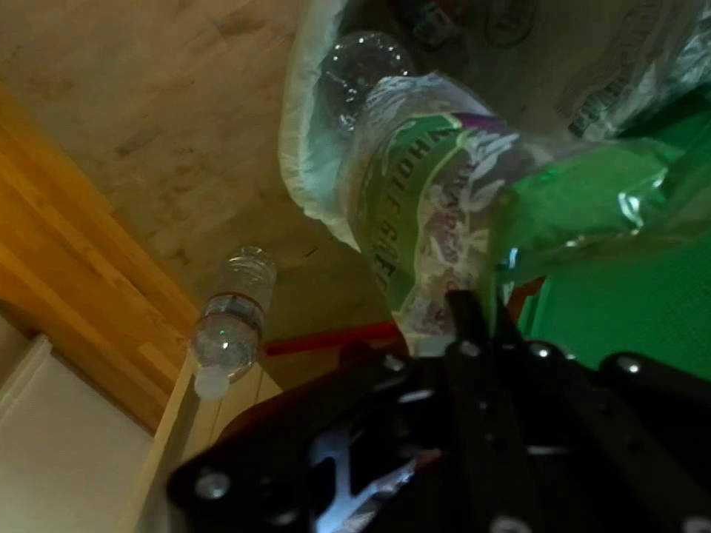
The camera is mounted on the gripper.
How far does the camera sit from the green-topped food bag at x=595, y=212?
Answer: 14 cm
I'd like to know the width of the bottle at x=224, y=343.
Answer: 6 cm
